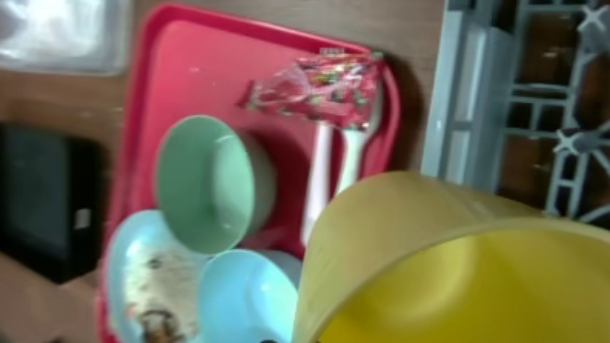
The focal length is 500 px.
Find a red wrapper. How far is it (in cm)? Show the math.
Position in the image: (323, 89)
Opposite edges: (311, 57), (311, 119)
Size in pixels = 119 − 57 = 62 px
True size ≈ 4.7 cm
Depth = focal length × true size ÷ size in pixels = 500 × 4.7 ÷ 62 = 37.9 cm
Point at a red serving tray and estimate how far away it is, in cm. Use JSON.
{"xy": [208, 51], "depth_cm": 46.4}
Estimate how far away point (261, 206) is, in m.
0.40
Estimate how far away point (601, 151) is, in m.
0.28
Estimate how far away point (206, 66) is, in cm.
46.7
